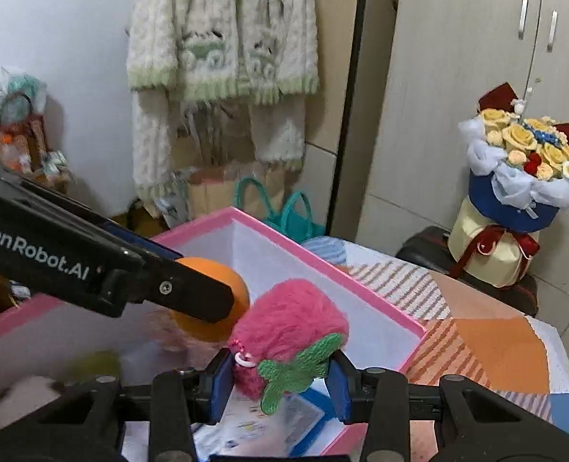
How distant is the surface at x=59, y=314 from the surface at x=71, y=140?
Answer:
about 131.8 cm
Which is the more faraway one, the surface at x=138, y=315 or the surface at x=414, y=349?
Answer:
the surface at x=138, y=315
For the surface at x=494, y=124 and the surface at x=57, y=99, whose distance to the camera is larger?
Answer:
the surface at x=57, y=99
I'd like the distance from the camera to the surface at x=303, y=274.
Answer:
about 28.7 cm
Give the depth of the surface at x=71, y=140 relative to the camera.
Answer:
about 125.1 cm
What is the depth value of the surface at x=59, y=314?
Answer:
about 22.5 cm
